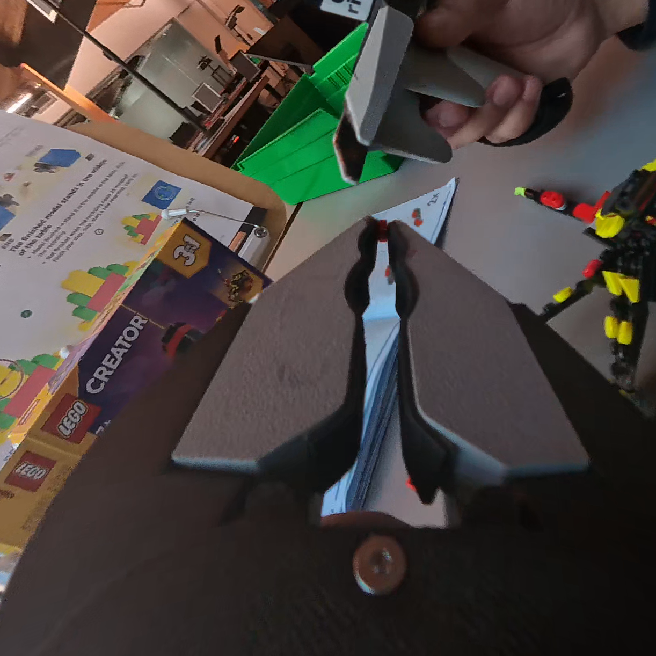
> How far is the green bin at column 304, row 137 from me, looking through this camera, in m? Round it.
0.45 metres
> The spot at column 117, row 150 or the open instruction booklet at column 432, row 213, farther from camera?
the spot at column 117, row 150
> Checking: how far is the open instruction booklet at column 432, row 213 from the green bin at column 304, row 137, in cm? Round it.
20 centimetres
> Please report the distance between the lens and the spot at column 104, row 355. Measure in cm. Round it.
28 centimetres
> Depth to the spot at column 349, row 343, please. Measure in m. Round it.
0.09 metres
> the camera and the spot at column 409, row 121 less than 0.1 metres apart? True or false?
false
